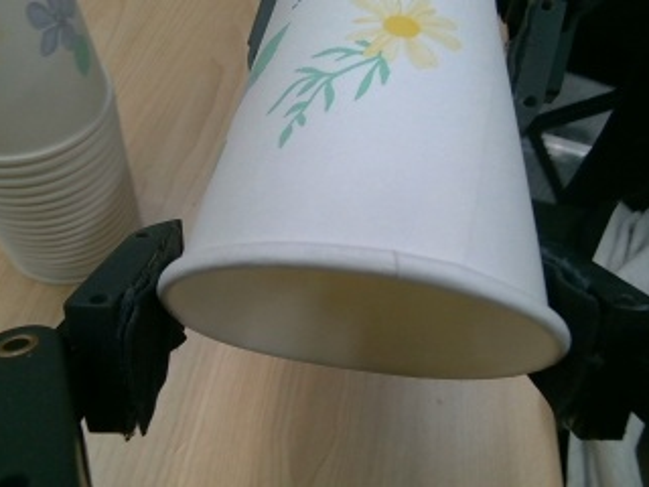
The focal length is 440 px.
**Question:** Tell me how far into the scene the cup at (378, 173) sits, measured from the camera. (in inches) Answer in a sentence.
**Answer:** The cup at (378, 173) has a depth from the camera of 2.4 inches.

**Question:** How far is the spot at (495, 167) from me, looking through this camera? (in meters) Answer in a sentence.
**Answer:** The distance from the camera to the spot at (495, 167) is 0.070 meters.

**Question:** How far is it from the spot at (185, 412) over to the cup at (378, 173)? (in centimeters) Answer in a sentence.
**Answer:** The straight-line distance between the spot at (185, 412) and the cup at (378, 173) is 18.2 centimeters.

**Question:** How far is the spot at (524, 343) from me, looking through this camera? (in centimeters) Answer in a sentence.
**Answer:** The spot at (524, 343) is at a depth of 7.6 centimeters.

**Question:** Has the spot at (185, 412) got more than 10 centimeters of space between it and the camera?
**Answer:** Yep

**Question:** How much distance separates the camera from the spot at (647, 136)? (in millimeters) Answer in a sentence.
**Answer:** The spot at (647, 136) lies at roughly 421 millimeters from the camera.

